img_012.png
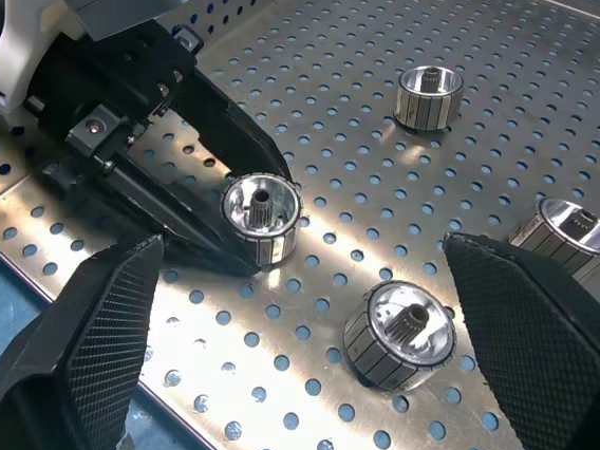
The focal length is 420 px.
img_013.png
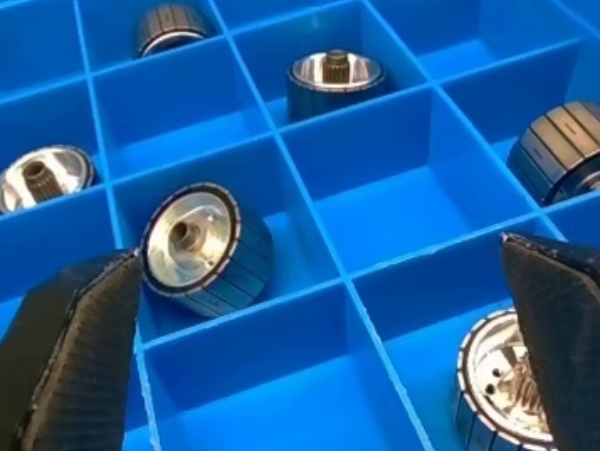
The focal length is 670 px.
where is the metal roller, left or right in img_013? Left.
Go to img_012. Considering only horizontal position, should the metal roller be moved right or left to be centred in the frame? Left.
